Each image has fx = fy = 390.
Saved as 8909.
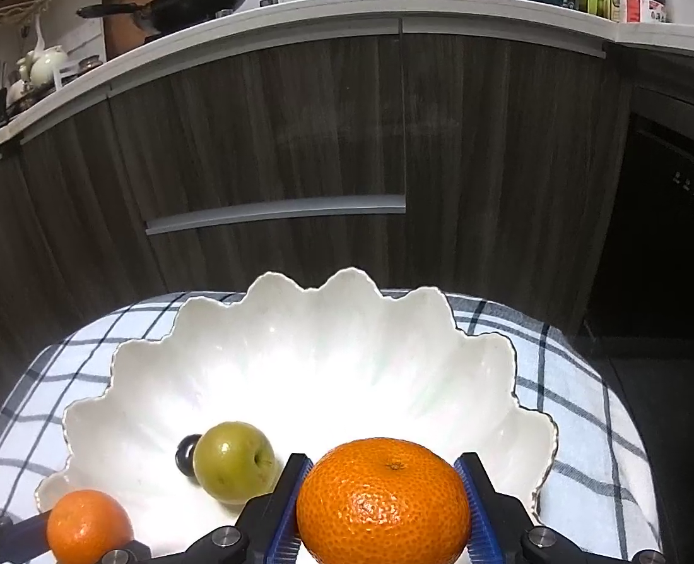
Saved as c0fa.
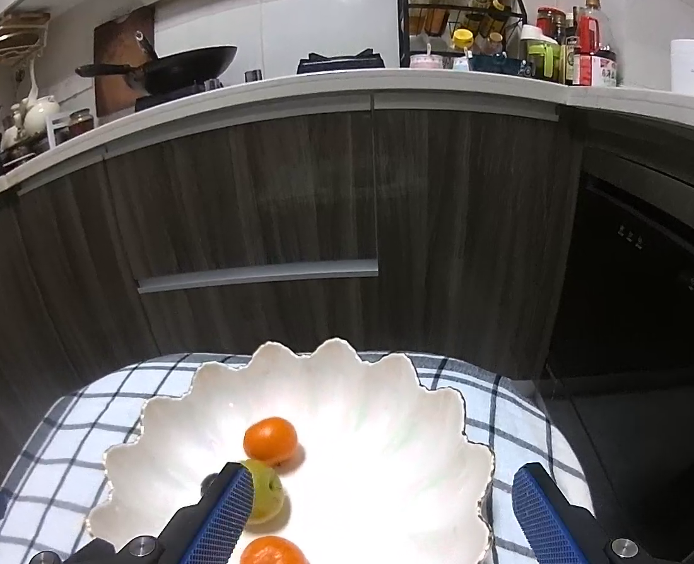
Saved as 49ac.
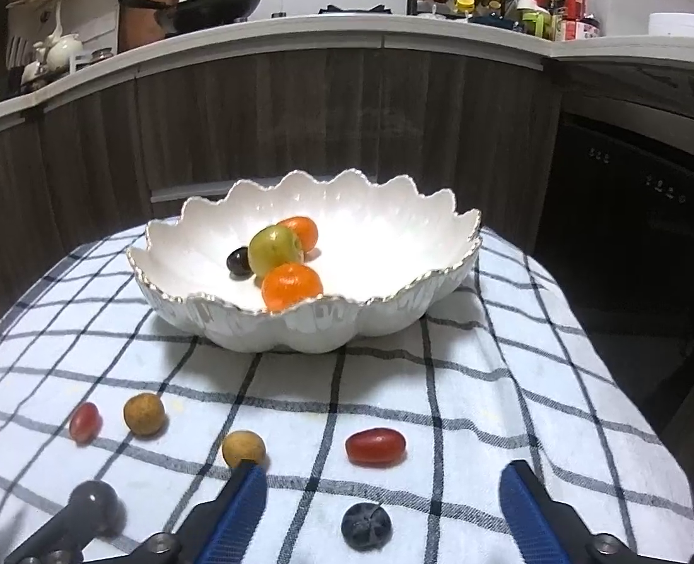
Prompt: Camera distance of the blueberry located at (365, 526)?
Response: 5.4 inches.

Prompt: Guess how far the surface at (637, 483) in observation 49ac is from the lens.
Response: 5.6 inches.

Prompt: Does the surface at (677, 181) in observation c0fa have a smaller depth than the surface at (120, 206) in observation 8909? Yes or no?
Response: Yes.

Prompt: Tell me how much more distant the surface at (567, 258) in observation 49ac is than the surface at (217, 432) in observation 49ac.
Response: 20.8 inches.

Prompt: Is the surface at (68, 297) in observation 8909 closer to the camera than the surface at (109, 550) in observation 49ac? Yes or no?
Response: No.

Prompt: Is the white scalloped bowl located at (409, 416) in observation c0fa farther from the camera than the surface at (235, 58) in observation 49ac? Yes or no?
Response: No.

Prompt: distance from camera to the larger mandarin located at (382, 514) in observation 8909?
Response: 2.9 inches.

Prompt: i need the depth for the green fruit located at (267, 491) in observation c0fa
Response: 9.2 inches.

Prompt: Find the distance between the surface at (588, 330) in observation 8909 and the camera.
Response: 28.7 inches.

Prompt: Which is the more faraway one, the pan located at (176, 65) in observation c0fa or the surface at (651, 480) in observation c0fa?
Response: The pan located at (176, 65) in observation c0fa.

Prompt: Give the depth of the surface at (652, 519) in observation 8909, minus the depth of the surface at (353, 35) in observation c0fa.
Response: -36.7 inches.

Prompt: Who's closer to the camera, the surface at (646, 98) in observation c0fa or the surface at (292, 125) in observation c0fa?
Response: The surface at (646, 98) in observation c0fa.

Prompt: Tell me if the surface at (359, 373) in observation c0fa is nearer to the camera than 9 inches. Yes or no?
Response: No.

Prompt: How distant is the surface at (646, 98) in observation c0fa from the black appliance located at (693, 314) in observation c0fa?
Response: 11.6 inches.

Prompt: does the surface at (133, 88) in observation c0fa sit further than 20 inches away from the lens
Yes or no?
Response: Yes.

